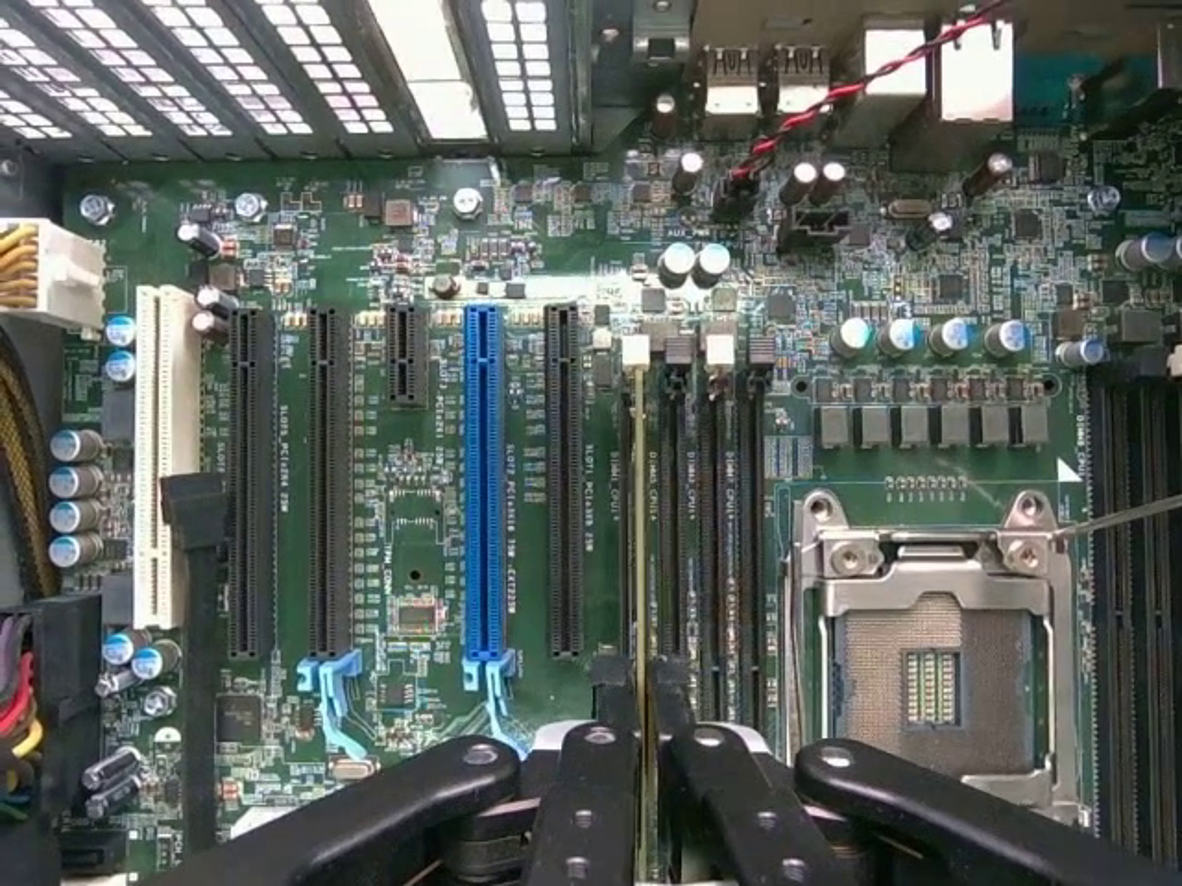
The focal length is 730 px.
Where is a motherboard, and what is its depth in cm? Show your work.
Pixel: (536, 416)
Edges: (78, 519), (1089, 467)
Size in pixels = √((1089 - 78)² + (519 - 467)²) = 1012 px
Actual size ≈ 27.0 cm
Distance from the camera = focal length × actual size / size in pixels = 730 × 27.0 / 1012 = 19.5 cm
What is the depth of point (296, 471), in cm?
19.5
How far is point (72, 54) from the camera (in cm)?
14.8
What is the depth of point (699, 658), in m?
0.191
